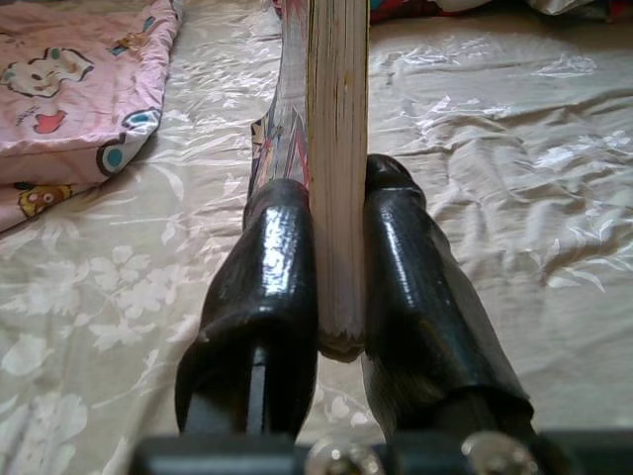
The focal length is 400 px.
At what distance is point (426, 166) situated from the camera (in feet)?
2.05

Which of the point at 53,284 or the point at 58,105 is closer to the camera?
the point at 53,284

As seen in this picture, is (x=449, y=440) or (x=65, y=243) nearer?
(x=449, y=440)

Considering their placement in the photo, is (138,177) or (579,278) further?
(138,177)

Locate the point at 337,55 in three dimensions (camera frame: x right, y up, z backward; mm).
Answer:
(5, 33, -73)

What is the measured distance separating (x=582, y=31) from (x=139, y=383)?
113.6 centimetres

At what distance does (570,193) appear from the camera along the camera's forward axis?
56.9 cm

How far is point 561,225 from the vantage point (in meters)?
0.53

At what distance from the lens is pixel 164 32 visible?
90.7 centimetres

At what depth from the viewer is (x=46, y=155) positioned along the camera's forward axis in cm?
56.6

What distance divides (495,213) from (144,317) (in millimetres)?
475

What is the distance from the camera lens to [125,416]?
386mm

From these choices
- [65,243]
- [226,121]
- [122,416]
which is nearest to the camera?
[122,416]

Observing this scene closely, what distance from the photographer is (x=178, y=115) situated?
75.9 cm

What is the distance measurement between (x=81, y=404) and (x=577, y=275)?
56.8cm

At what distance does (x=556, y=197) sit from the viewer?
1.850ft

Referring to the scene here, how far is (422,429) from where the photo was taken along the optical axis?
2.88 inches

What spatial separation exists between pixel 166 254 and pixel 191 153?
8.88 inches

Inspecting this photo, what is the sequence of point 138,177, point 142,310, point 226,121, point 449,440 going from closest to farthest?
1. point 449,440
2. point 142,310
3. point 138,177
4. point 226,121

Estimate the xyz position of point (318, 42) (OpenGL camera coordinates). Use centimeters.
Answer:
(0.1, 3.6, -7.3)

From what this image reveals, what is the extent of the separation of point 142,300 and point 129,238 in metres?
0.11

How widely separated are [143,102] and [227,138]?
6.93 inches

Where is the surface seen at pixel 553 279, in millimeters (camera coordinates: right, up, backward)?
(288, -51, -470)
